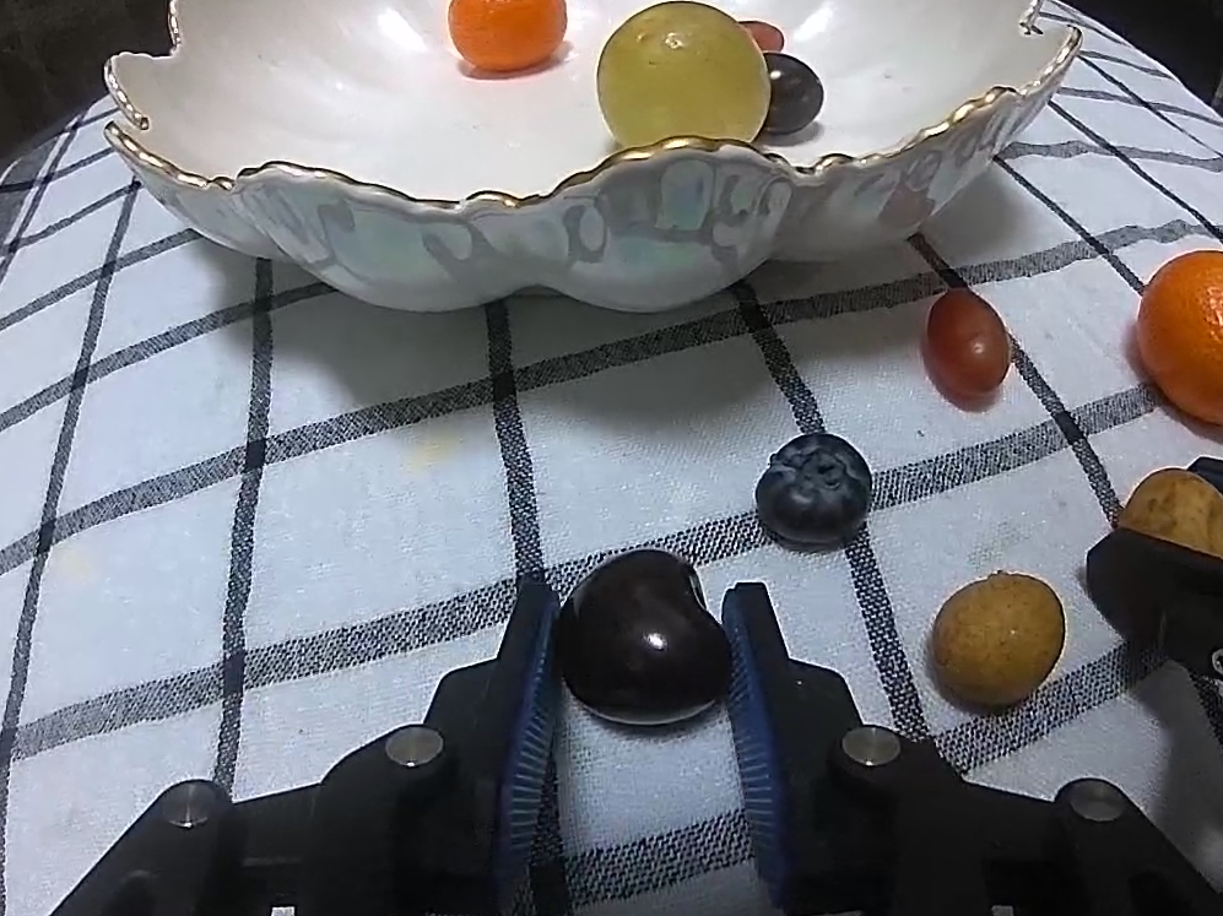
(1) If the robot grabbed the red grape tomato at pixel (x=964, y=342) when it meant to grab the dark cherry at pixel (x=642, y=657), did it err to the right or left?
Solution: right
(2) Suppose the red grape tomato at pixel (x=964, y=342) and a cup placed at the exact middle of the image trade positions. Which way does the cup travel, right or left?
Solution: right
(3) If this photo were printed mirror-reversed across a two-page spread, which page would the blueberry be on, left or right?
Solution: left
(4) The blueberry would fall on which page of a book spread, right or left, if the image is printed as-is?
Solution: right
